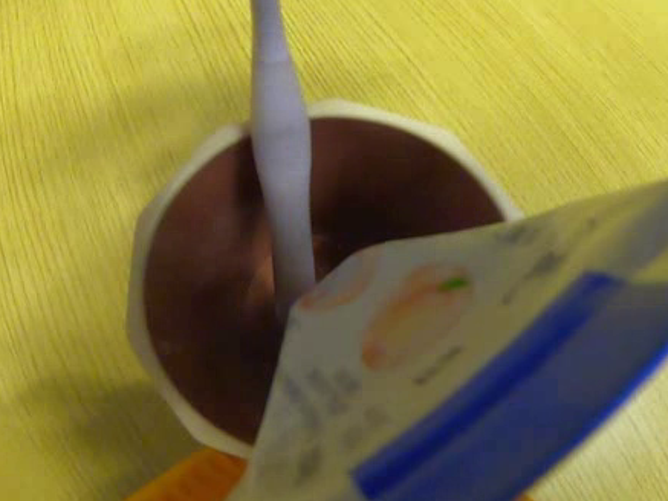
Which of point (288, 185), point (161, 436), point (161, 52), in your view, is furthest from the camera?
point (161, 52)

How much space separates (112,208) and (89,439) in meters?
0.120

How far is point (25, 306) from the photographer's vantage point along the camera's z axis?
19.6 cm

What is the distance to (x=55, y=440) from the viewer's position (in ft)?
0.595

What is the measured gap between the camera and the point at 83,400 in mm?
186

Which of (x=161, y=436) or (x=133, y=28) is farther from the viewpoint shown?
(x=133, y=28)

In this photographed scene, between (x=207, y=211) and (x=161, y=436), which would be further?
(x=161, y=436)

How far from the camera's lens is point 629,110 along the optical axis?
0.722ft

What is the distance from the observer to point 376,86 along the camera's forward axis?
0.733 feet

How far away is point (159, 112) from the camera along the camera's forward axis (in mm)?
220

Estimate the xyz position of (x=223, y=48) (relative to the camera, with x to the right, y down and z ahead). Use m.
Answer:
(-0.058, -0.118, 0.229)

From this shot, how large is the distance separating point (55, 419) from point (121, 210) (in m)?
0.115

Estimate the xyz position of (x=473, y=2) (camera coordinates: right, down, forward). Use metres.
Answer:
(0.080, -0.159, 0.238)

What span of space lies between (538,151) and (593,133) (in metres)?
0.037

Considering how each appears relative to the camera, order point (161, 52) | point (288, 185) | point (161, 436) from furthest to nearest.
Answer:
1. point (161, 52)
2. point (161, 436)
3. point (288, 185)

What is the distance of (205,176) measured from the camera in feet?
0.319

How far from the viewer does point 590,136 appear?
217 millimetres

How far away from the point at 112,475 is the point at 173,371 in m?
0.141

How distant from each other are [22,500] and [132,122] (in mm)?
223

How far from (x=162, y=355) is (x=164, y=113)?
0.559 ft

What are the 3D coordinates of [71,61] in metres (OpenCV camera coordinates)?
(-0.150, -0.118, 0.229)

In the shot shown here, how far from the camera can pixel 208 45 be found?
0.230 meters
